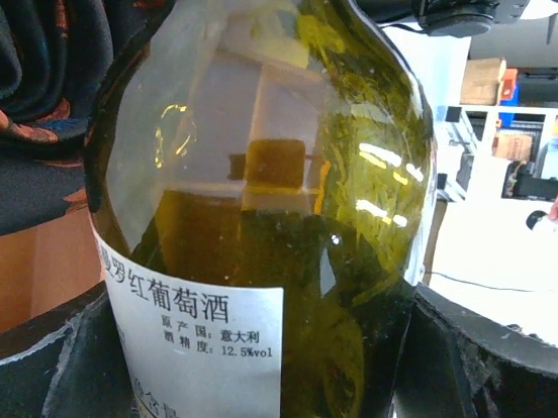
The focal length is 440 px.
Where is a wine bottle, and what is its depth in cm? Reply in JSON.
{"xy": [261, 146], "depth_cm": 6.9}
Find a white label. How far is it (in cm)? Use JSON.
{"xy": [201, 330], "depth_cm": 7.7}
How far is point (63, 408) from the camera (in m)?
0.078
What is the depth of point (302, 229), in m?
0.072
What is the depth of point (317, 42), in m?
0.073
